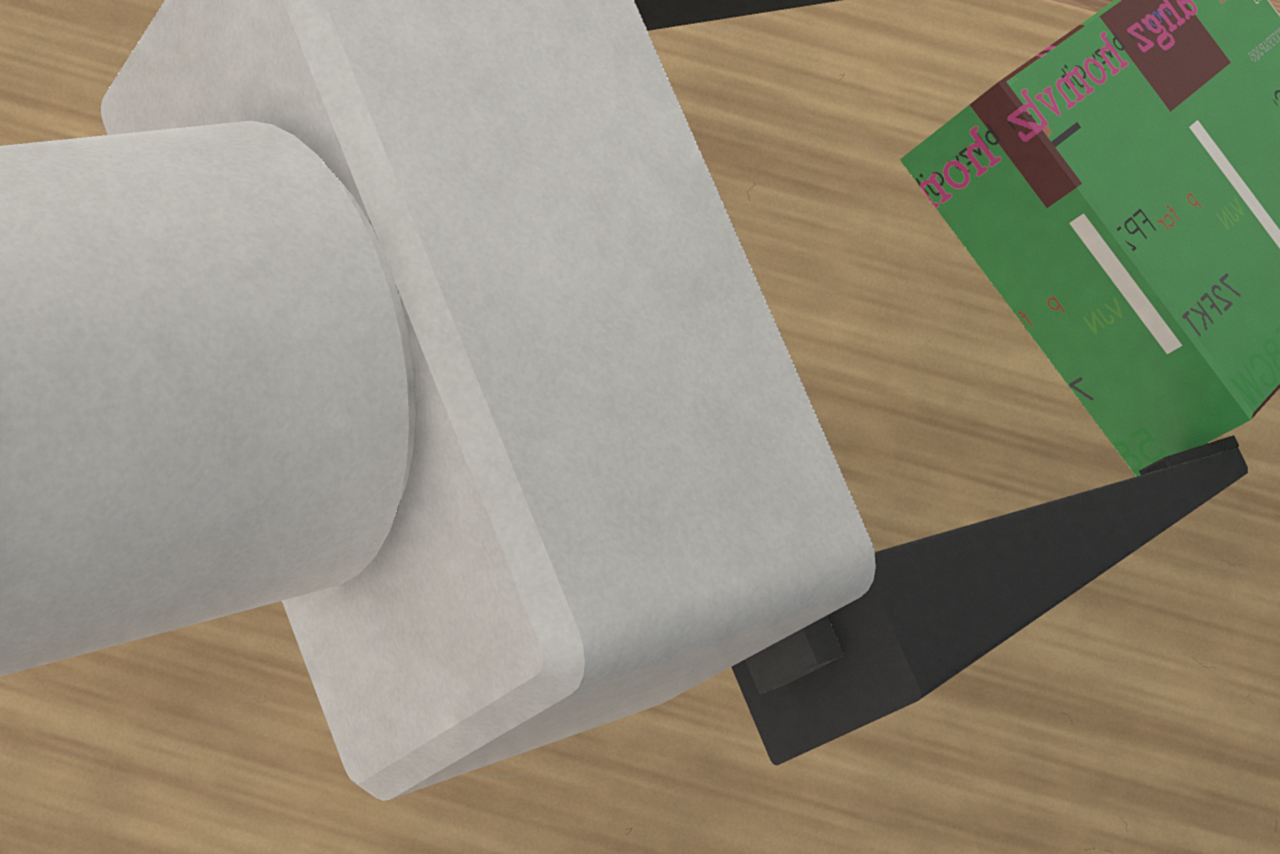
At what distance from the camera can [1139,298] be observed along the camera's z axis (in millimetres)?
339

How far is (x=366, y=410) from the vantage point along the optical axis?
0.758ft

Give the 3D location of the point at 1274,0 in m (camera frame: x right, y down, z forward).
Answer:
(0.442, -0.297, 1.424)

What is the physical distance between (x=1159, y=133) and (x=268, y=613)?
0.797ft

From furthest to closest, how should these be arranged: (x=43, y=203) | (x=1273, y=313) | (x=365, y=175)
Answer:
(x=1273, y=313) → (x=365, y=175) → (x=43, y=203)

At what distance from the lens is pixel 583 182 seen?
25.5 centimetres

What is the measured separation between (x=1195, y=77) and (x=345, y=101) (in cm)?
18.5

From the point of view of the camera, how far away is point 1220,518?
0.49m

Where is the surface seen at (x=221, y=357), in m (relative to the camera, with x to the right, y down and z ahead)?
(-0.045, -0.007, 0.219)

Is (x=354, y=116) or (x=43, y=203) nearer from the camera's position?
(x=43, y=203)

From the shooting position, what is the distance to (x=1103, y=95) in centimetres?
34.9

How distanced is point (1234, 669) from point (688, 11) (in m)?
0.24

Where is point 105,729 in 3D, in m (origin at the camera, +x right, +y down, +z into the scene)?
(-0.126, 0.072, 0.483)

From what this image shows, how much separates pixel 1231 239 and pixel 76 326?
21.5cm

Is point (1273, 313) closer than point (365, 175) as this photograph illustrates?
No

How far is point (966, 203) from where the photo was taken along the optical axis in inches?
13.84

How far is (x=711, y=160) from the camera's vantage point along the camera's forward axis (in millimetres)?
506

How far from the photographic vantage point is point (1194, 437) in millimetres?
345

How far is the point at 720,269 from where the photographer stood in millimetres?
262

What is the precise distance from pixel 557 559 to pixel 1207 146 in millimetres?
181

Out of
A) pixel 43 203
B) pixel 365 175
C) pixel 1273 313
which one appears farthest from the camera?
pixel 1273 313

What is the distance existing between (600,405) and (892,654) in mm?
58
